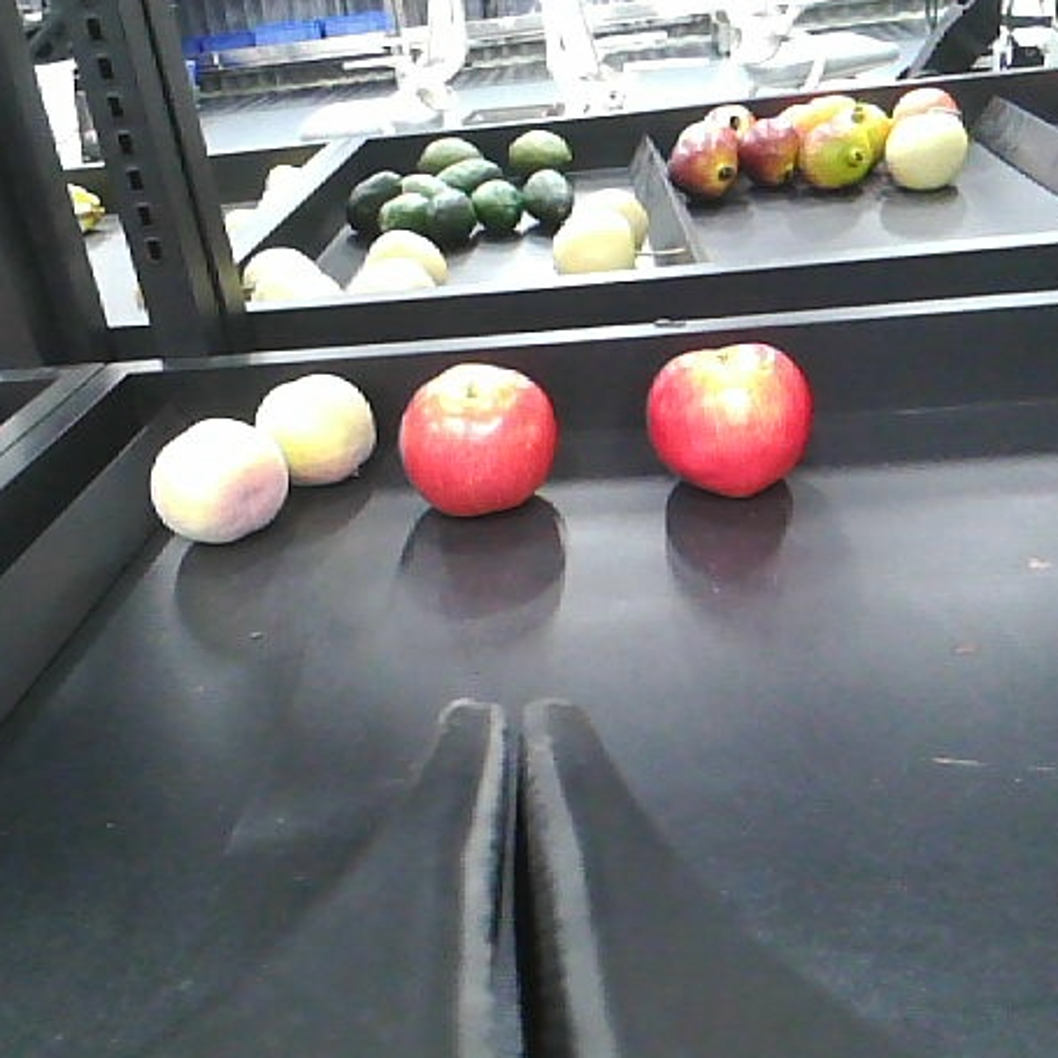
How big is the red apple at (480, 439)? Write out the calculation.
Actual size ≈ 9.6 cm
Endpoints: (401, 439), (556, 439)
Apparent size = 556 - 401 = 155 px
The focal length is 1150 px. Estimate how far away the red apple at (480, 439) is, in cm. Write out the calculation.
Distance = focal length × actual size / apparent size = 1150 × 9.6 / 155 = 71.2 cm
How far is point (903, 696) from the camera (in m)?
0.521
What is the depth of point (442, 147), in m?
1.489
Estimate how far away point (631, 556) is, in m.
0.663
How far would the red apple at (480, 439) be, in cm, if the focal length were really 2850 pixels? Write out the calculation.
Distance = focal length × actual size / apparent size = 2850 × 9.6 / 155 = 176.5 cm
